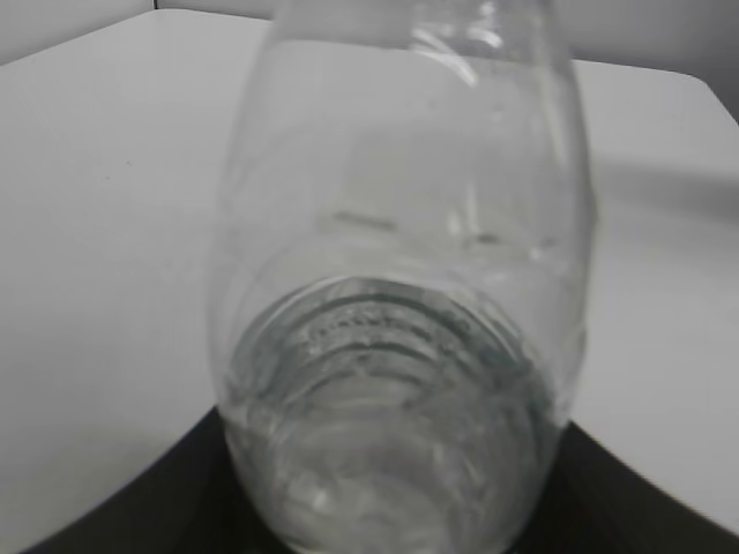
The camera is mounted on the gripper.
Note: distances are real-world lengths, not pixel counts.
(1) Distance from pixel (708, 187) to pixel (176, 102)?
Solution: 35.9 cm
(2) What's the distance between pixel (574, 221) and pixel (584, 491)?
Solution: 25.4 cm
(3) From where the camera stands, is pixel (19, 381) or pixel (574, 221) closer?
Solution: Pixel (19, 381)
(4) Where along the depth axis is pixel (176, 102), counting from the camera?
Solution: 38.4 cm
(5) What's the length of the vector from pixel (29, 515) to pixel (69, 64)?
Solution: 34.2 cm
(6) How far away does pixel (584, 491) sit from the point where this was shot?
Solution: 7.7 cm
(7) Guess how far pixel (708, 187) is from the lens.
Solution: 37.7 cm
